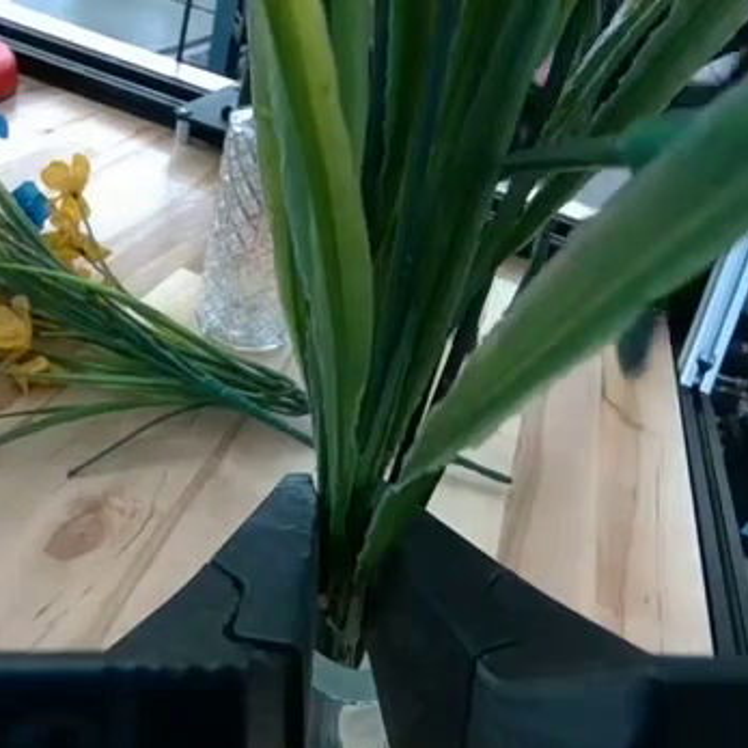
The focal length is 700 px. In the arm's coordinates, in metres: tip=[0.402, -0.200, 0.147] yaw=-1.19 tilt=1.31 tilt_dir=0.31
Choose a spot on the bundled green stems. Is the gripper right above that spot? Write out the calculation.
Bundled green stems: pixel (337, 466)
Spot straight below the gripper: (343, 516)
Error right in the picture ≈ -0.007 m
Error up in the picture ≈ -0.008 m (measured in the arm's xy plane; from this camera angle, the point appears above the landing spot)
Picture right, in the arm's axes = (cos(yaw), sin(yaw)) = (cos(-1.19), sin(-1.19)) = (0.372, -0.928)
Picture up, in the arm's axes = (-sin(yaw), cos(yaw)) = (0.928, 0.372)
Move = error right * picture right + error up * picture up = -0.007 * (0.372, -0.928) + (-0.008) * (0.928, 0.372) = (-0.010, 0.004) m
Goal = tip + move = (0.402, -0.200) + (-0.010, 0.004) = (0.392, -0.196) m
Length of the move = sqrt((-0.010)^2 + 0.004^2) = 0.011 m
Lined up (within 0.02 m)? 0.011 < 0.02, so yes
